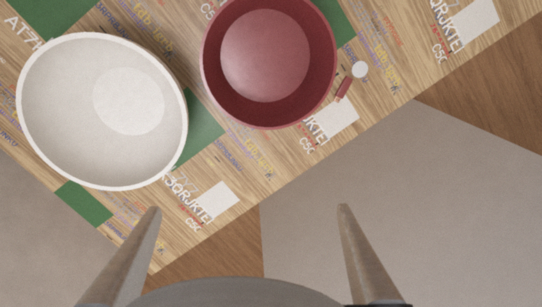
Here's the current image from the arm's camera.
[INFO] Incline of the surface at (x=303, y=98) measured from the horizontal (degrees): 78°
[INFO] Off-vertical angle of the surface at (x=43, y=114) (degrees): 17°
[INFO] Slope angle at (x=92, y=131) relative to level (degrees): 51°
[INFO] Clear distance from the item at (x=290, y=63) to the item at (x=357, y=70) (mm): 53 mm
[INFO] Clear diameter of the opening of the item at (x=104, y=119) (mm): 159 mm
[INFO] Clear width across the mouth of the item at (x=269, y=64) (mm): 138 mm
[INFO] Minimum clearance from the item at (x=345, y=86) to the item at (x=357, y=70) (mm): 4 mm
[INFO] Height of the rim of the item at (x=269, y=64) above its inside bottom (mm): 67 mm
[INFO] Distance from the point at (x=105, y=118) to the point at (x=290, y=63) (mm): 245 mm
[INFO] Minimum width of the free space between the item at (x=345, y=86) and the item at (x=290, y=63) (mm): 43 mm
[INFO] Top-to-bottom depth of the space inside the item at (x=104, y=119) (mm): 76 mm
